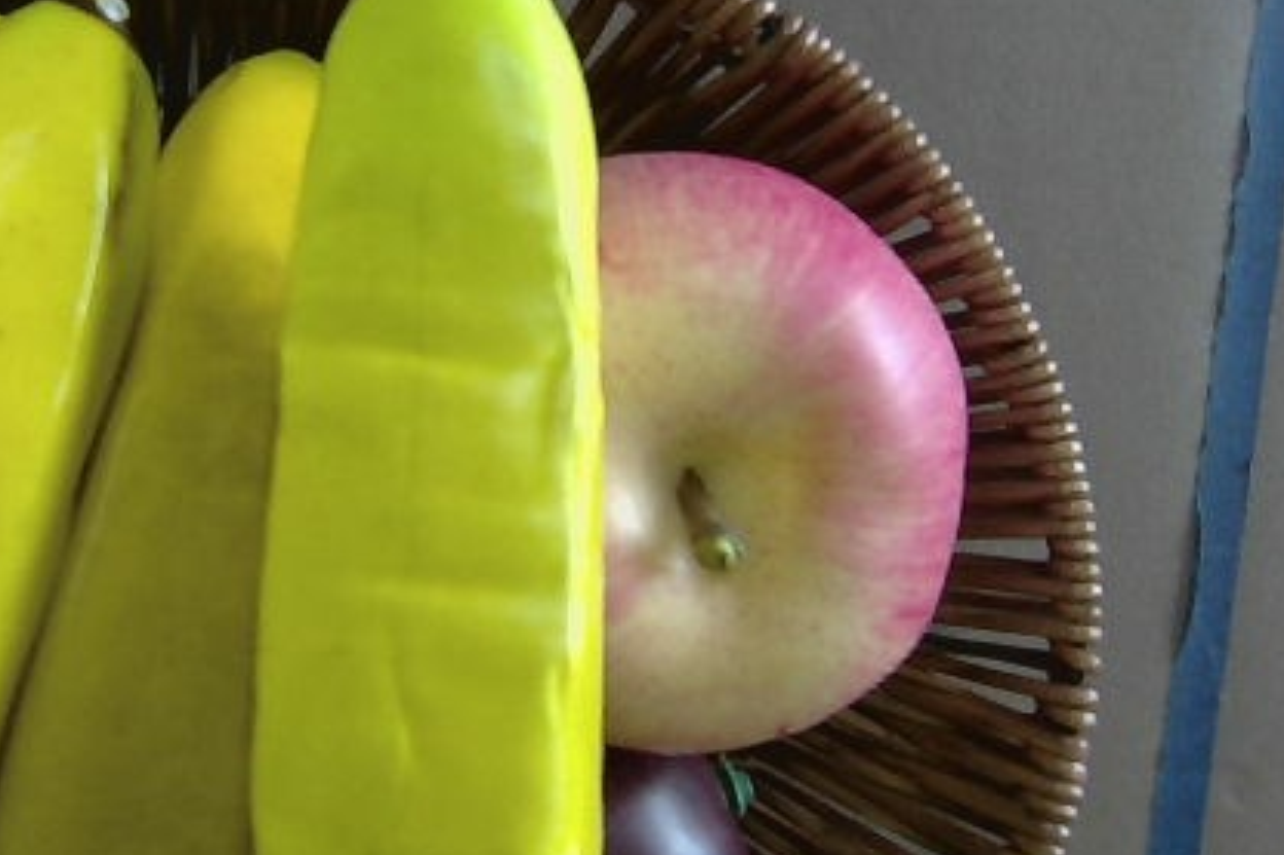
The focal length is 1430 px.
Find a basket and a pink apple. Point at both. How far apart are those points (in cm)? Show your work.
Basket: at (905, 825), depth: about 23.0 cm
Pink apple: at (782, 375), depth: about 17.3 cm
Offset in the image plane: about 8.2 cm
Depth offset = 23.0 - 17.3 = 5.7 cm
Straight-line distance = sqrt(offset in the image plane^2 + depth offset^2) = sqrt(8.2^2 + 5.7^2) = 10.0 cm
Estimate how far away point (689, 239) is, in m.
0.175
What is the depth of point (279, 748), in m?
0.130
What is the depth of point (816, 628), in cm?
17.8
